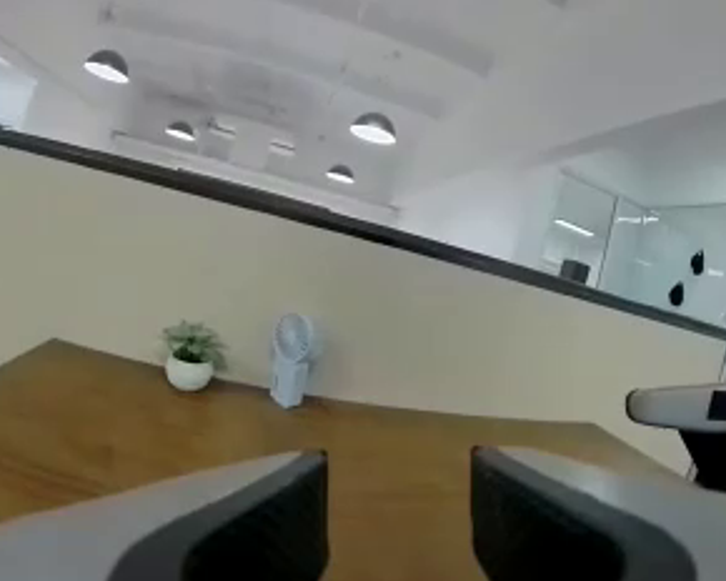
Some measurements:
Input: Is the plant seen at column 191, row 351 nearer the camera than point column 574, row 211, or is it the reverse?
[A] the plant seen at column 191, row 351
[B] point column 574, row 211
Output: [A] the plant seen at column 191, row 351
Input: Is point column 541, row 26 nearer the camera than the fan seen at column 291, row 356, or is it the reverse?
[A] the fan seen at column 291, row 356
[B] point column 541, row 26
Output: [A] the fan seen at column 291, row 356
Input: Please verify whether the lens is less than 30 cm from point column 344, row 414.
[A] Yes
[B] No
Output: [B] No
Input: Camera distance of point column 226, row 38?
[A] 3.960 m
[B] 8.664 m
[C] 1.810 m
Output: [A] 3.960 m
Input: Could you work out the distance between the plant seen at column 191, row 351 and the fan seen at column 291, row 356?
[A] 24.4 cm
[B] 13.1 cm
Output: [B] 13.1 cm
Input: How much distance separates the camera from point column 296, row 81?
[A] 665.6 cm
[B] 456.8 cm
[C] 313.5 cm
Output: [B] 456.8 cm
